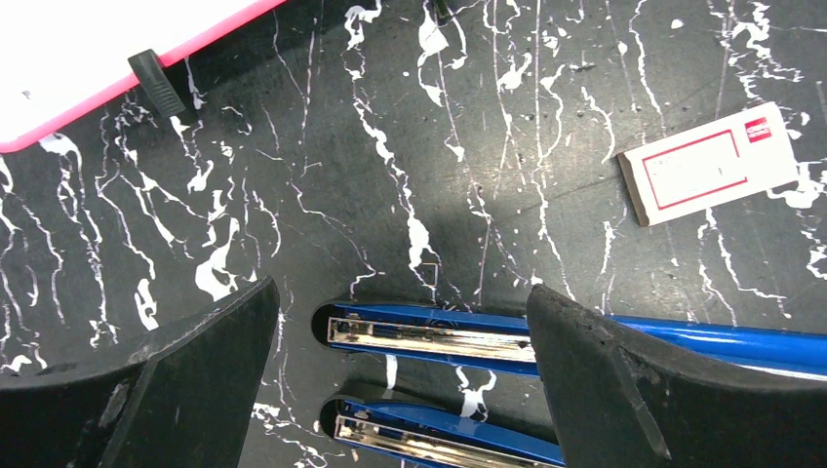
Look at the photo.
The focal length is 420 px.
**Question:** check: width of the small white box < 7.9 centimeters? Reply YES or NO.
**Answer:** YES.

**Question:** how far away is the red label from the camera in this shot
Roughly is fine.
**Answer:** About 19 centimeters.

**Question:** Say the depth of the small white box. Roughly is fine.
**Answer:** About 20 centimeters.

